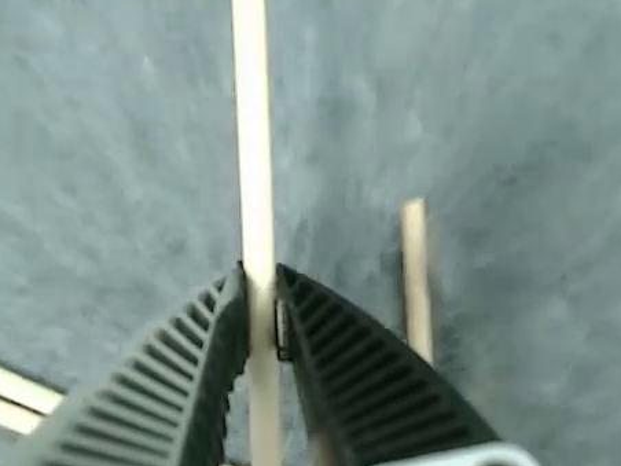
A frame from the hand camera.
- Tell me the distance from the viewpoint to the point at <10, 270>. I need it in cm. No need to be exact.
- 18 cm
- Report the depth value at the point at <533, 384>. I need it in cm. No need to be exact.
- 22 cm
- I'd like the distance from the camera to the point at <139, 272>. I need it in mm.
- 189 mm
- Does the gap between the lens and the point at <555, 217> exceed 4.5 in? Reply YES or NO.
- YES
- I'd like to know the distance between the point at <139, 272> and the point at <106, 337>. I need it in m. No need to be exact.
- 0.02 m
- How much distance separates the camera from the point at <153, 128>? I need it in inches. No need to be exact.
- 7 in
